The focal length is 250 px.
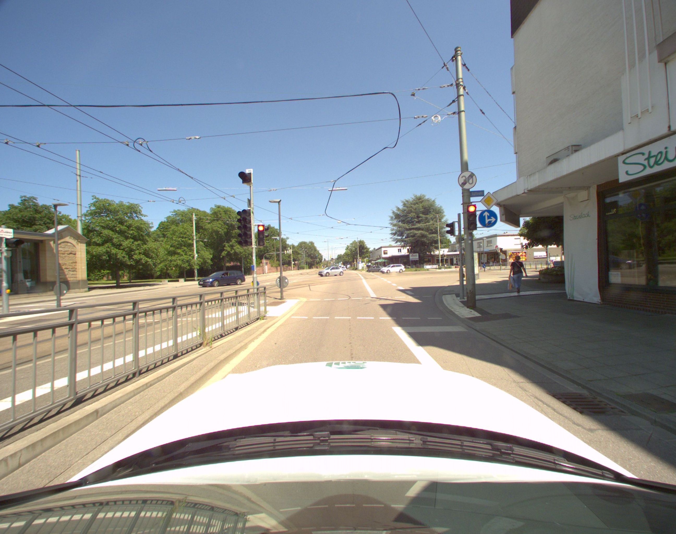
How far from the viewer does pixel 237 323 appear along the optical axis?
5923 mm

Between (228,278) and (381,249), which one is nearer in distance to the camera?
(228,278)

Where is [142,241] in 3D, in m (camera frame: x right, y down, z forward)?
(-22.29, -2.69, 28.18)

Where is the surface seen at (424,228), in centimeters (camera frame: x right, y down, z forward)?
(1919, -868, 5911)

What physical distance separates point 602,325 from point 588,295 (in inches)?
111

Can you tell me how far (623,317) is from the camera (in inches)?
218

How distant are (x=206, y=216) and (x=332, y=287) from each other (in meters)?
44.9

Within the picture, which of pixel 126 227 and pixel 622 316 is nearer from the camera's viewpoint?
pixel 622 316

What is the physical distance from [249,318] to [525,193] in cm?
847

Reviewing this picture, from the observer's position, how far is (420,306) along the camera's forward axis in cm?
920

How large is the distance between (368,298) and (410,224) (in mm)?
51373

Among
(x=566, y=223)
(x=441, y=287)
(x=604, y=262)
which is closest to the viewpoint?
(x=604, y=262)

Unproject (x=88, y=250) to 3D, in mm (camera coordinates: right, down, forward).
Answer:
(-22966, -1364, 22804)

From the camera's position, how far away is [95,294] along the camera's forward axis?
20.3 m

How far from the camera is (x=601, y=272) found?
275 inches

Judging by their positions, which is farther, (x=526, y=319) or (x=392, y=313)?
(x=392, y=313)

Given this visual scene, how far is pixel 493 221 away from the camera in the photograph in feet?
26.5

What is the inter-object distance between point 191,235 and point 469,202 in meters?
41.2

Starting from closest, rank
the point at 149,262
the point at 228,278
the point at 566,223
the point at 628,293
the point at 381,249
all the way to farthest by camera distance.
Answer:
1. the point at 628,293
2. the point at 566,223
3. the point at 228,278
4. the point at 149,262
5. the point at 381,249

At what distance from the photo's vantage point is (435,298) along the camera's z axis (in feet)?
36.4

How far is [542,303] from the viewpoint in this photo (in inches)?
308

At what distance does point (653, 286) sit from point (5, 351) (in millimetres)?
14227

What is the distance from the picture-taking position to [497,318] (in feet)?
22.1
